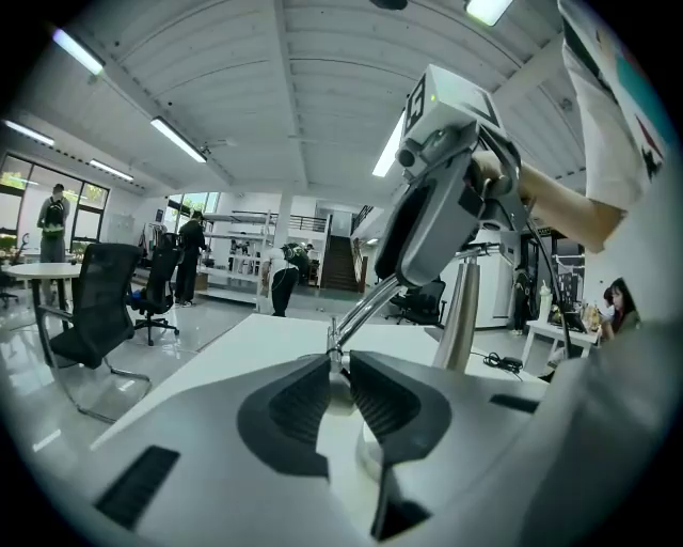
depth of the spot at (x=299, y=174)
258.3 cm
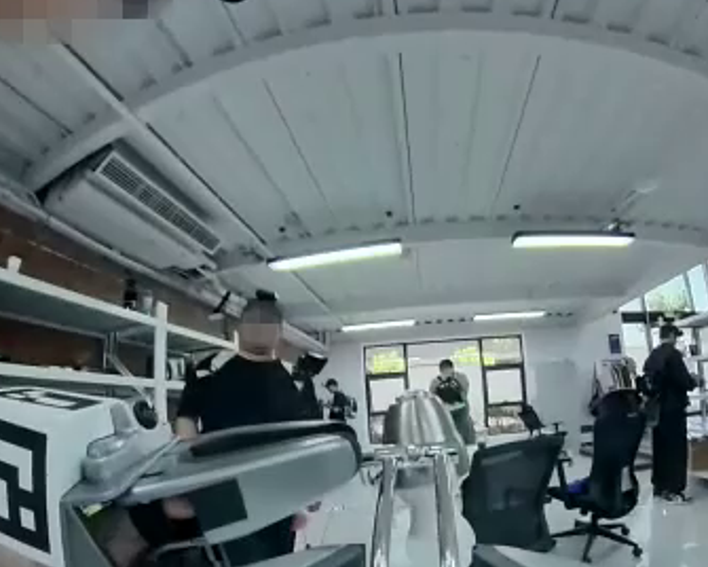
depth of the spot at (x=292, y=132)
212.3 cm
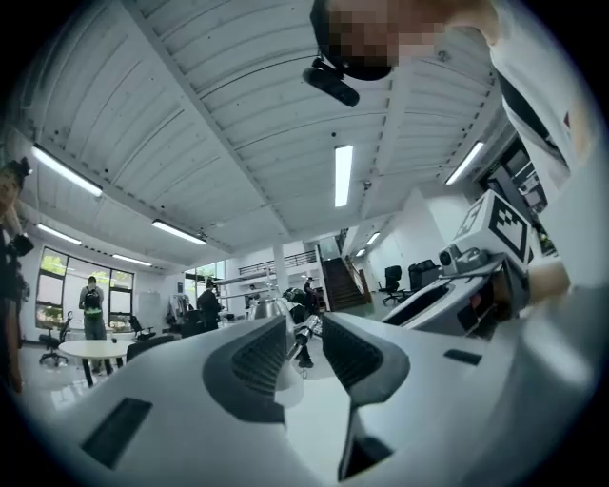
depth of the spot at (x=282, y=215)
296.8 cm
